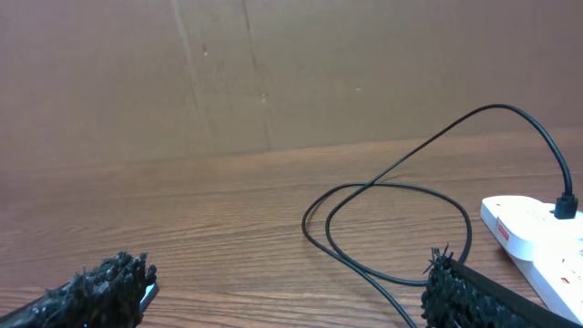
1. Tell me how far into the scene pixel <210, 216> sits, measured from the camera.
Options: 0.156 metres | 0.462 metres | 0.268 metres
0.462 metres
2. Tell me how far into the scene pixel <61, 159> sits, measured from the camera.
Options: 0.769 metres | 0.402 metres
0.769 metres
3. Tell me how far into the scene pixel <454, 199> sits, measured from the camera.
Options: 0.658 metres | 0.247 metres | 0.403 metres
0.403 metres
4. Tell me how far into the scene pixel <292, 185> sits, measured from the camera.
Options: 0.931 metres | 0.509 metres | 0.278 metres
0.509 metres
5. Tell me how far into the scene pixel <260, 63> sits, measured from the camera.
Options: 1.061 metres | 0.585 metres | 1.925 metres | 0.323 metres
0.585 metres
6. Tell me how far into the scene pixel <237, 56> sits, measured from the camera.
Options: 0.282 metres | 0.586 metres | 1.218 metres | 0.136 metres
0.586 metres
